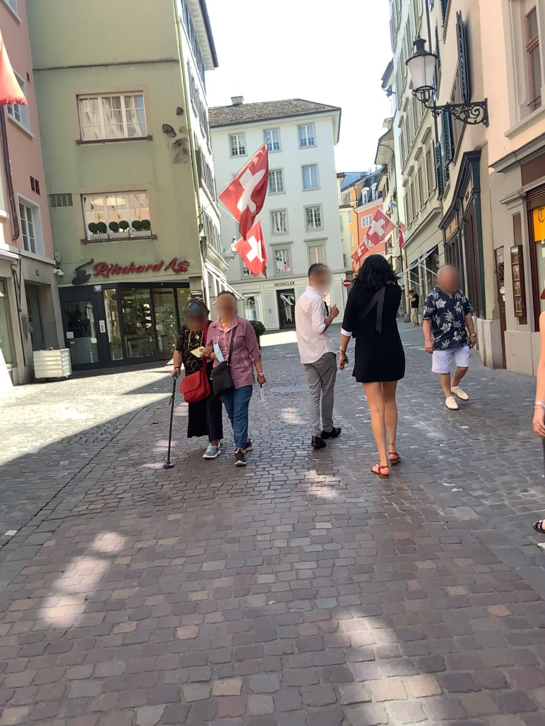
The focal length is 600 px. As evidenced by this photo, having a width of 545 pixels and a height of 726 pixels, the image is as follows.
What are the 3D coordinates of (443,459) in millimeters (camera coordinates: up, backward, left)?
(-797, -4875, -1368)

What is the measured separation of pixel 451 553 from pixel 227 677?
1.46 meters

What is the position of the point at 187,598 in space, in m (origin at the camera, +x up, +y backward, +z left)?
(-1.12, -2.84, 0.41)

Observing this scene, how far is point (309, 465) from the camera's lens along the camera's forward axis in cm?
497

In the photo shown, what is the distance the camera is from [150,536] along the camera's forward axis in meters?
3.69

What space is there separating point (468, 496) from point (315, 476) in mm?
1171

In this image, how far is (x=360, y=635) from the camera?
242 centimetres

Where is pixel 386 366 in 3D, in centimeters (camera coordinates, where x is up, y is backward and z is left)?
(-4, -462, -86)

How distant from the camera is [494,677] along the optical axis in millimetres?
2111

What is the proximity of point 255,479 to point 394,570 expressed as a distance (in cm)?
187

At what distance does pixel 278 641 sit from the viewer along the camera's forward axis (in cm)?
241

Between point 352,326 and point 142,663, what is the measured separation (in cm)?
299

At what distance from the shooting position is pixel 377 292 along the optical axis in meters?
4.60

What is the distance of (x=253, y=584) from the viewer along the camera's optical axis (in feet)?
9.60

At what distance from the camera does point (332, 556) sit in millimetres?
3197

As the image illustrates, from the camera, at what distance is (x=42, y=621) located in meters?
2.77

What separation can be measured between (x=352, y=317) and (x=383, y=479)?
126cm
